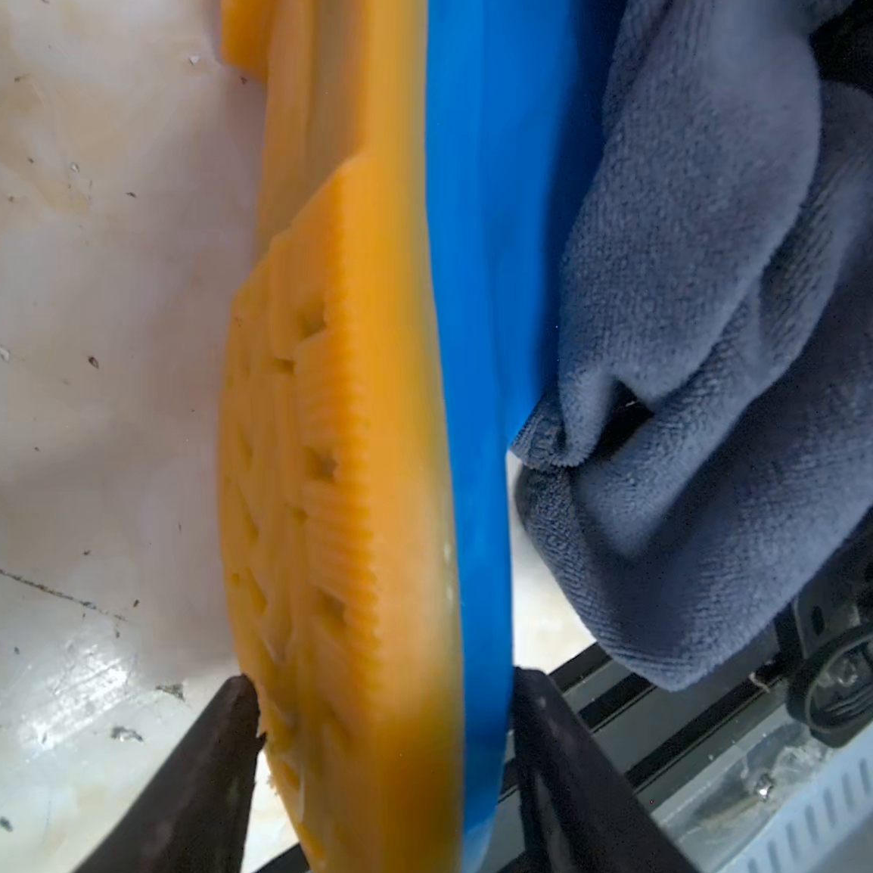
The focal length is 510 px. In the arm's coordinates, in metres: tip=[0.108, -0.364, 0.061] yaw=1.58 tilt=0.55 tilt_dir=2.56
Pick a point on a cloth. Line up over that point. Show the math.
Cloth: at (806, 281)
Going straight down, the gripper lands at: (375, 711)
Gap right in the picture ≈ 0.083 m
Gap up in the picture ≈ 0.077 m
Picture right, in the arm's axes = (cos(yaw), sin(yaw)) = (cos(1.58), sin(1.58)) = (-0.009, 1.000)
Picture up, in the arm's axes = (-sin(yaw), cos(yaw)) = (-1.000, -0.009)
Move = gap right × picture right + gap up × picture up = 0.083 × (-0.009, 1.000) + 0.077 × (-1.000, -0.009) = (-0.078, 0.082) m
New position = tip + move = (0.108, -0.364) + (-0.078, 0.082) = (0.030, -0.282) m
Length of the move = √((-0.078)² + 0.082²) = 0.113 m
Already lined up (within 0.02 m)? 0.113 ≥ 0.02, so no
